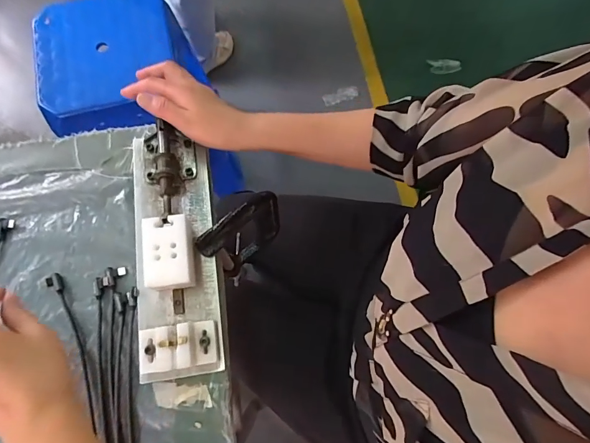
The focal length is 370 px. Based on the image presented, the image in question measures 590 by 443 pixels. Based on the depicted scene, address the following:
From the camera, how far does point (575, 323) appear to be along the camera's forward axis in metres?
0.18

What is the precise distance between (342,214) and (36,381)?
0.45 metres

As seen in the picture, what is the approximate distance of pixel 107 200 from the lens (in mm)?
410

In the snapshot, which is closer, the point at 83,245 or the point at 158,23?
the point at 83,245

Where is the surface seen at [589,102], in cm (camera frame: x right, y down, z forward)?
(18.9, -7.7, 23.6)

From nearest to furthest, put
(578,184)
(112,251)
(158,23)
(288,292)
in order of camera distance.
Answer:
(578,184) < (112,251) < (288,292) < (158,23)

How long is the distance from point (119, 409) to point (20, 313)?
5.06 inches

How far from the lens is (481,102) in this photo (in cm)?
32.9

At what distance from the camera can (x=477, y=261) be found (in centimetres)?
25.0

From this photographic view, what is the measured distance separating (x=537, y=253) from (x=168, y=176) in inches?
12.79

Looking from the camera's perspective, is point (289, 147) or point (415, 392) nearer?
point (415, 392)

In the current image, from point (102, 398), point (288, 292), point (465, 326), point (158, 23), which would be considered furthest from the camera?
point (158, 23)

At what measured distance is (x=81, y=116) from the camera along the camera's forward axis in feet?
2.59

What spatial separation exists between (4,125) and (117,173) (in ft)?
4.58

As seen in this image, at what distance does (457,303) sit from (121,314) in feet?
1.04

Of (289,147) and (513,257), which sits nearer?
(513,257)

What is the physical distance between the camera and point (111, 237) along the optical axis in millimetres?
403

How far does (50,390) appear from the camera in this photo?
0.28 m

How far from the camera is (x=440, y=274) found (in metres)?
0.27

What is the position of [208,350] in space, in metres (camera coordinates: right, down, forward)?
(-0.083, 0.124, 0.351)

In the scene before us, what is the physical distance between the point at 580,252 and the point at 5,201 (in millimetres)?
527

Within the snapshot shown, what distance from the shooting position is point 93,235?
40.2 centimetres

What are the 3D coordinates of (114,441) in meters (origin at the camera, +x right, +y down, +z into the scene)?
(-0.170, 0.207, 0.345)
